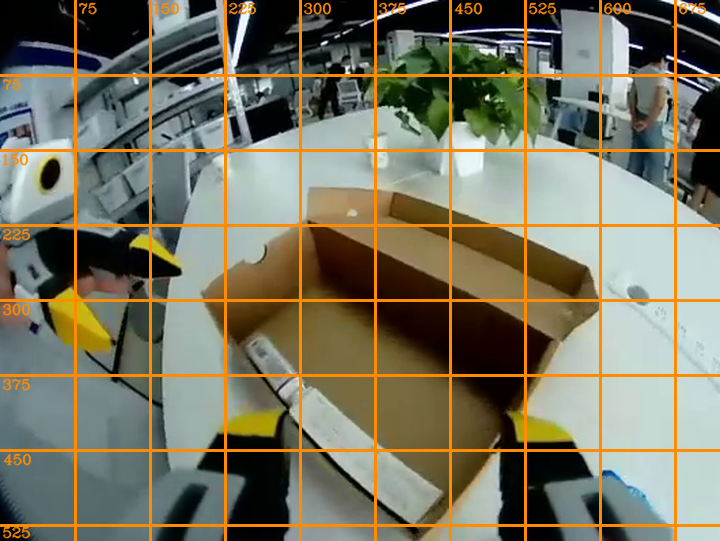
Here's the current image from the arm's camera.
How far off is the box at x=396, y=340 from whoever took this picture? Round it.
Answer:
0.3m
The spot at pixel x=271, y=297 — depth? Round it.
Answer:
0.3m
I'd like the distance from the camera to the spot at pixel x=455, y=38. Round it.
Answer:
4.2m
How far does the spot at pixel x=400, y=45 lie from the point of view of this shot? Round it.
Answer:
4.4m
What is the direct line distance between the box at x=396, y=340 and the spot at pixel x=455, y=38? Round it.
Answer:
6.5m
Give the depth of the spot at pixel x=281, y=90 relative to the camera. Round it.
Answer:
4.9m
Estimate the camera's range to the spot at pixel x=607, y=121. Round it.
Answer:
2.5m
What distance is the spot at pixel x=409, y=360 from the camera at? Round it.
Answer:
0.3m
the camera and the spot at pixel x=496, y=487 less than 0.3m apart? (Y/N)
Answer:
Y
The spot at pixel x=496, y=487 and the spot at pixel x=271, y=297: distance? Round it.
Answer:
0.3m
